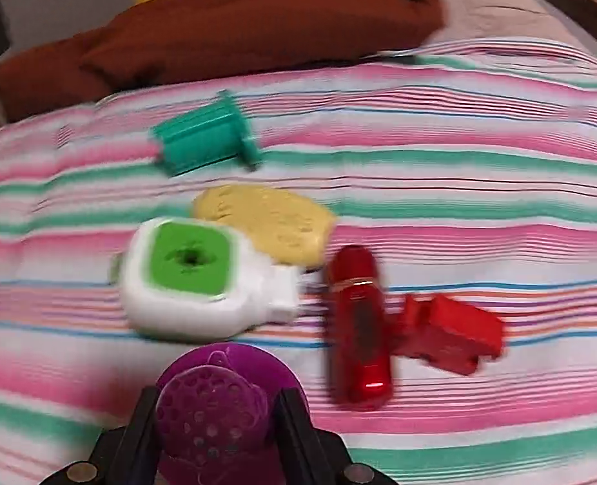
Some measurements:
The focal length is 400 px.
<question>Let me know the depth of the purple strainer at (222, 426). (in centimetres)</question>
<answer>Around 9.3 cm.</answer>
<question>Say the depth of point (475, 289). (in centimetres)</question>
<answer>Around 18.6 cm.</answer>
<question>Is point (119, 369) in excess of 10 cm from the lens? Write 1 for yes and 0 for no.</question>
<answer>1</answer>
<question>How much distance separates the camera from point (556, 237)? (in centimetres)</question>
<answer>Around 20.2 cm.</answer>
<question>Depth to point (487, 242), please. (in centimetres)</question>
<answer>Around 20.6 cm.</answer>
